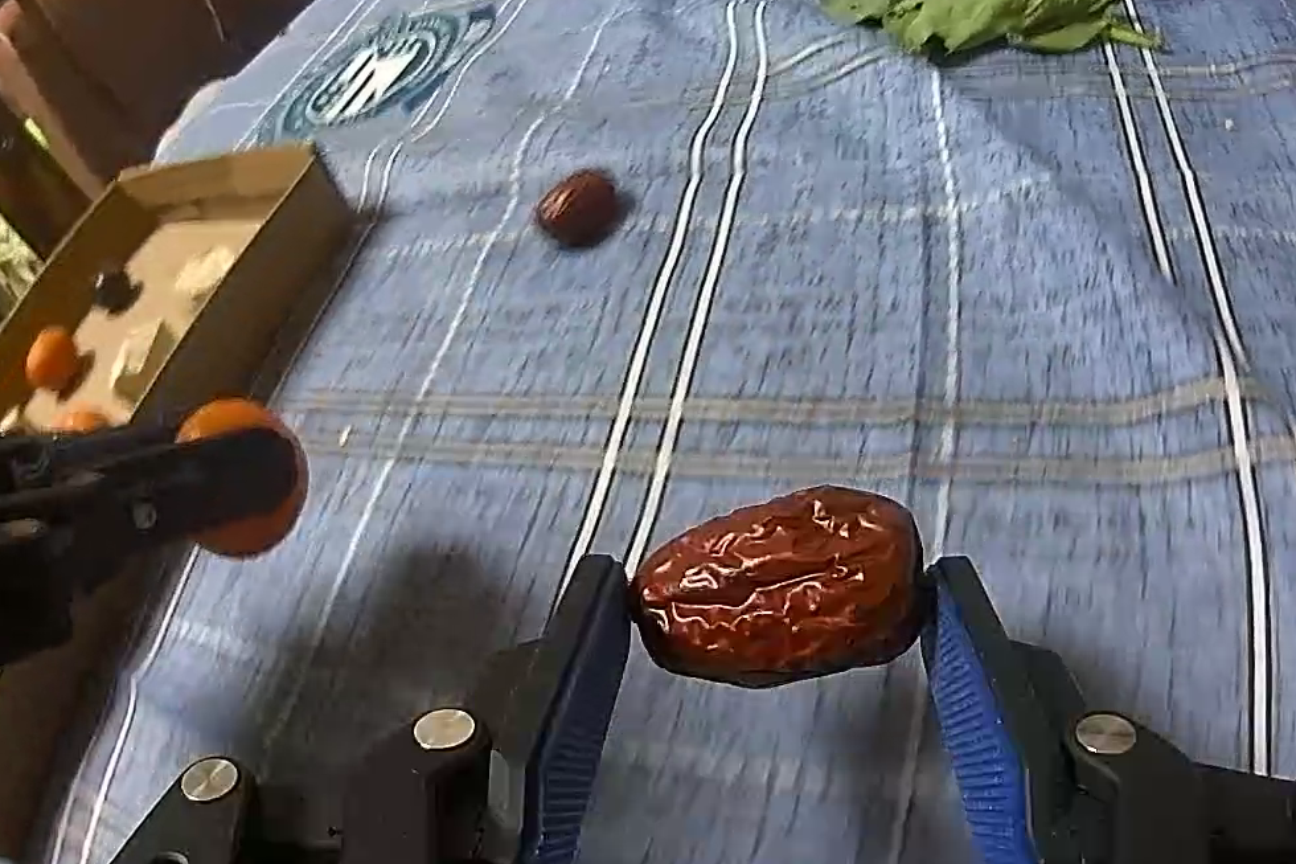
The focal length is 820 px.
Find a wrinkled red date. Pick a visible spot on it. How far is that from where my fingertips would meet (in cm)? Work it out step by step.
Where the fingertips would meet: at (770, 590), depth ≈ 12.9 cm
Wrinkled red date: at (804, 584), depth ≈ 10.9 cm
Ahead = object depth - fingertip depth = 10.9 - 12.9 = -2.0 cm
Right of the fingertips ≈ 0.5 cm
Down from the fingertips ≈ -0.7 cm
Distance = √(ahead² + right² + down²) = √((-2.0)² + 0.5² + (-0.7)²) = 2.2 cm
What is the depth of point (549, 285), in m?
0.243
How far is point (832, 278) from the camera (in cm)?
21.9
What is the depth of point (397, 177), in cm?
30.7
